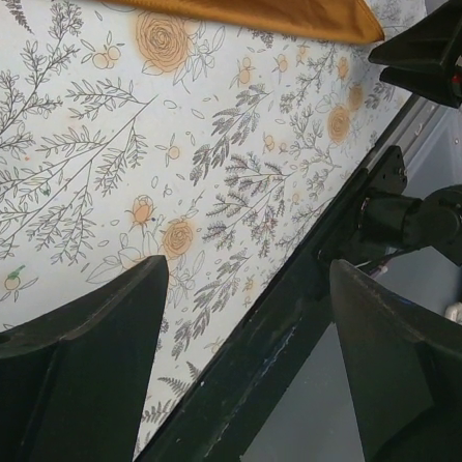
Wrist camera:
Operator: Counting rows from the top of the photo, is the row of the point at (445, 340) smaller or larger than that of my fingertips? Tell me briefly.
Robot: The row number is larger for the point at (445, 340).
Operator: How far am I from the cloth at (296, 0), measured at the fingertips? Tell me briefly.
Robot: 28.9 centimeters, roughly.
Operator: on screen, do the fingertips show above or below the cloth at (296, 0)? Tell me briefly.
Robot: In the image, the fingertips are below the cloth at (296, 0).
